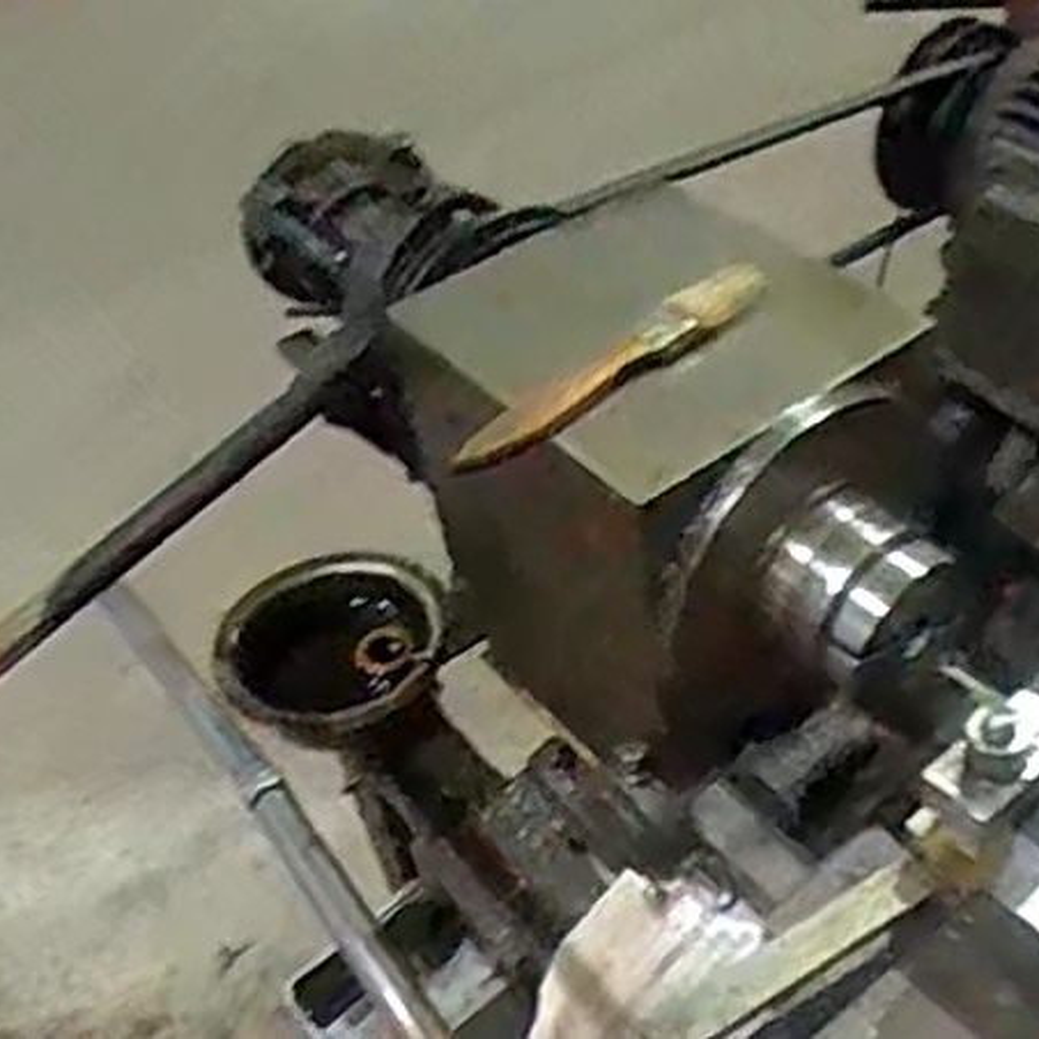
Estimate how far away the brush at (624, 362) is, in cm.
48.6
